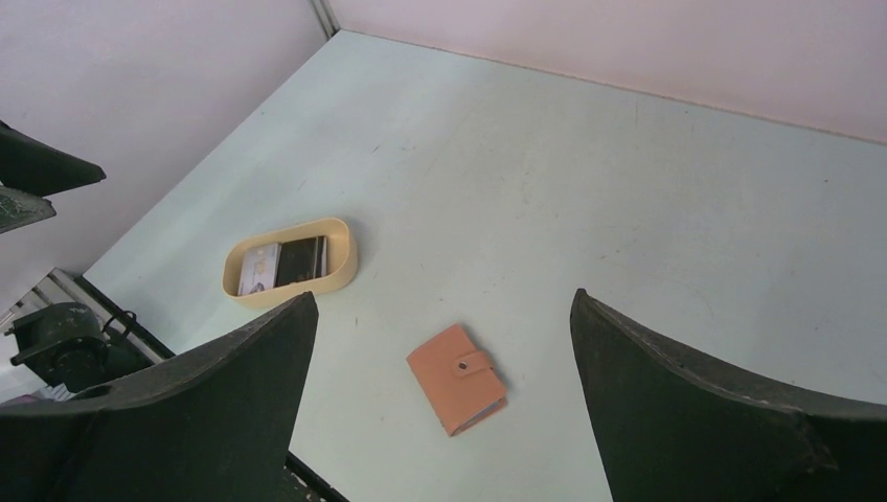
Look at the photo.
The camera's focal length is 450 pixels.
Operator: Width of the wallet at column 451, row 366 greater than 20 cm?
Robot: No
Operator: what is distance of the pale oval tray at column 331, row 227 to the camera
(in cm) A rough figure will do. Answer in a sentence.
Robot: The depth of the pale oval tray at column 331, row 227 is 66 cm.
